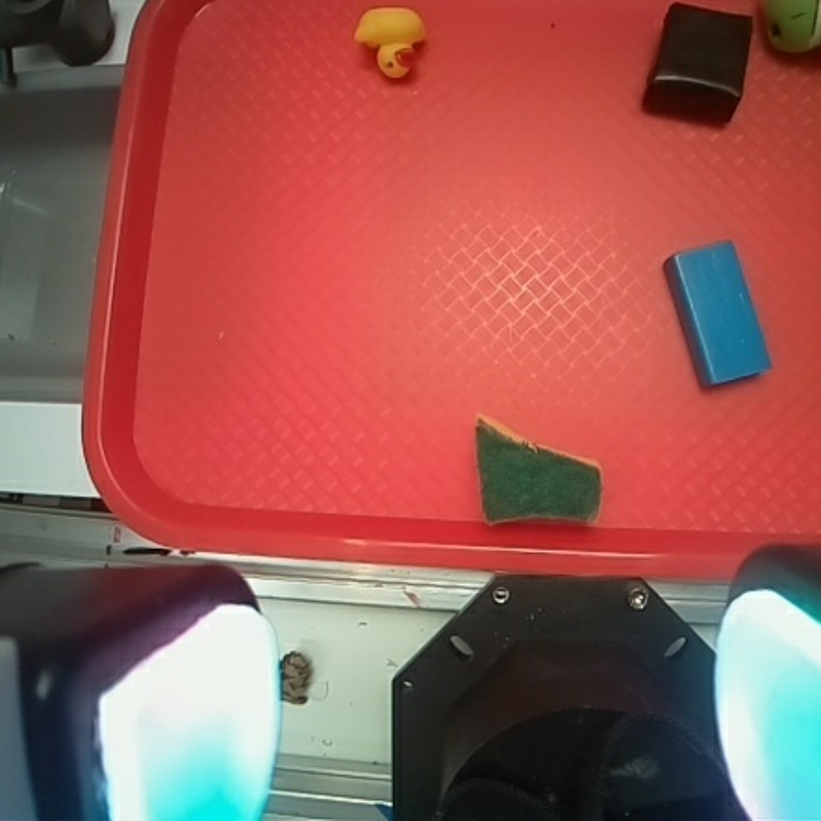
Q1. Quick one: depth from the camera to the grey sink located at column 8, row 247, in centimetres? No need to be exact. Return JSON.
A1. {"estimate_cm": 32}

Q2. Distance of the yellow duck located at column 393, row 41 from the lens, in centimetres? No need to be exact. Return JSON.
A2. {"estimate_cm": 30}

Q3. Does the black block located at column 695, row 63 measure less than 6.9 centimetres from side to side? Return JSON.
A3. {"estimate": true}

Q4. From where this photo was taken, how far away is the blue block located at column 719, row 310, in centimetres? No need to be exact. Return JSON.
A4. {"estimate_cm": 28}

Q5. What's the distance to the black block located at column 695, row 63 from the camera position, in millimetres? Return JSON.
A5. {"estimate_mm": 287}

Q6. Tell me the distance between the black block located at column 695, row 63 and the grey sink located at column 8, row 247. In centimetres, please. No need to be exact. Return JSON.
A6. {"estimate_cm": 37}

